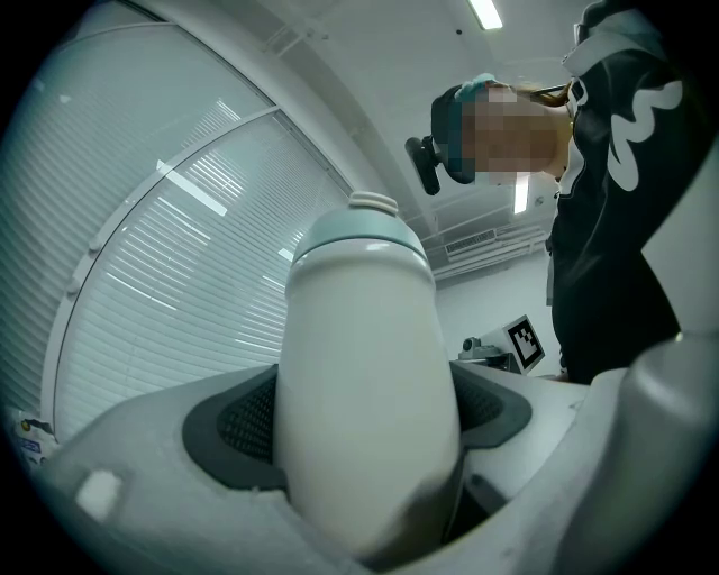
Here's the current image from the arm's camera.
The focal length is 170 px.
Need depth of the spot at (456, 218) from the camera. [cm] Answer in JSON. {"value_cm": 253.3}
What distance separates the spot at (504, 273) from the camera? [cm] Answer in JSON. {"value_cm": 253.8}
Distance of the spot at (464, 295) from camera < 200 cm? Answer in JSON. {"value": false}
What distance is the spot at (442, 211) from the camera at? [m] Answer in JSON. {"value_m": 2.465}
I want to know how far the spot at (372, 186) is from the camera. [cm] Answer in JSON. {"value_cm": 174.0}
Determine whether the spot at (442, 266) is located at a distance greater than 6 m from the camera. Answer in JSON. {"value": false}
